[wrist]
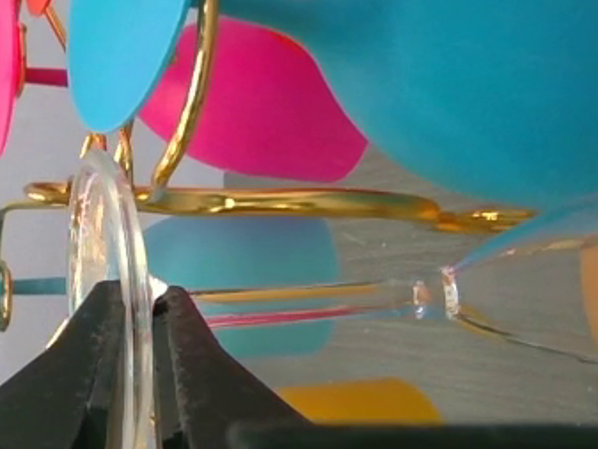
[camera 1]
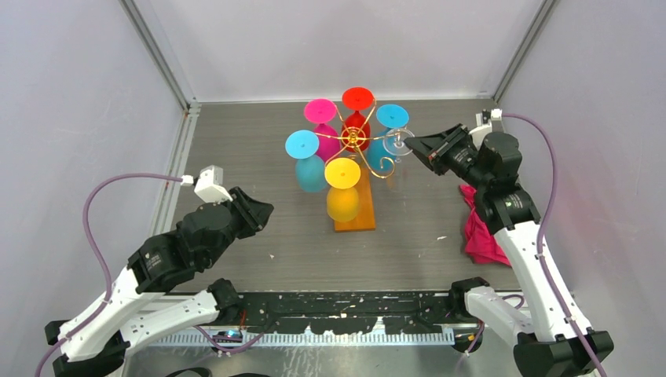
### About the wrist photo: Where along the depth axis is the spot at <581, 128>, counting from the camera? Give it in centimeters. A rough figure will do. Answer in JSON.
{"estimate_cm": 20}

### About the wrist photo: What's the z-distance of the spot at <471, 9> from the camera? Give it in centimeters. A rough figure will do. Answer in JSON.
{"estimate_cm": 19}

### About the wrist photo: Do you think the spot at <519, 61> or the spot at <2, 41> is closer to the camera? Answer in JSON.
{"estimate": "spot at <519, 61>"}

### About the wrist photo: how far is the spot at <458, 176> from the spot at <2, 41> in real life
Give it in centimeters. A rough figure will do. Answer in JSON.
{"estimate_cm": 20}

